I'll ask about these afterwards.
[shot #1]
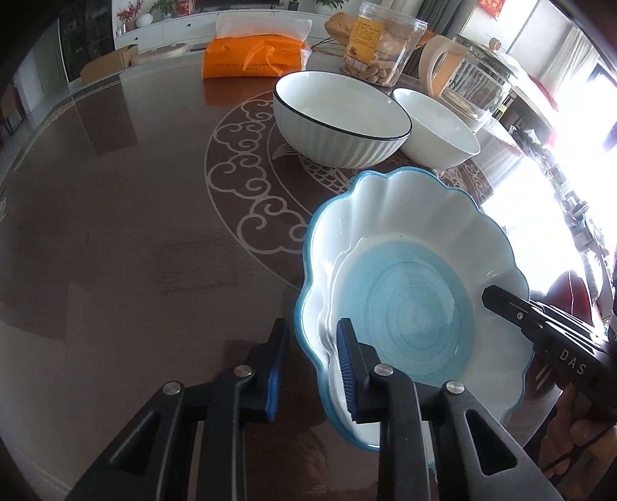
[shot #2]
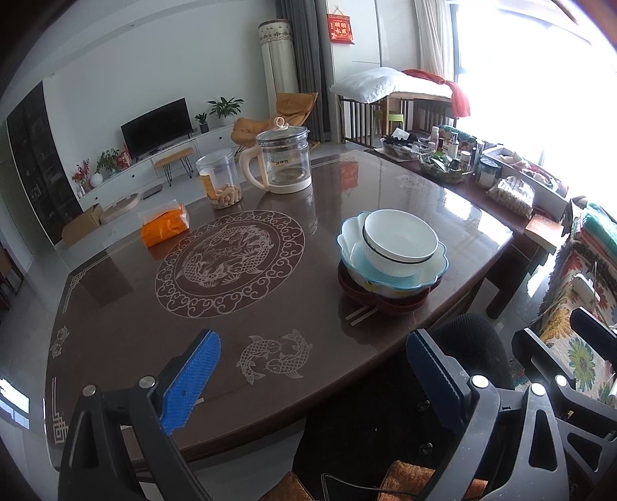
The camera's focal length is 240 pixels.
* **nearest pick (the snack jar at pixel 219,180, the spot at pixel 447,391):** The spot at pixel 447,391.
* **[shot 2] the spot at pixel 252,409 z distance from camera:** 27.2 cm.
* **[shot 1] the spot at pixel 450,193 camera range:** 14.4 cm.
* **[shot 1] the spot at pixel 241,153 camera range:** 18.1 cm.
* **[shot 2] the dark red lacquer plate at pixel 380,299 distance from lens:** 32.2 cm.
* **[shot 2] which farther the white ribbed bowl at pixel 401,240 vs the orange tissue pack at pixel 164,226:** The orange tissue pack.
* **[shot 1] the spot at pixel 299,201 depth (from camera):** 17.2 cm.
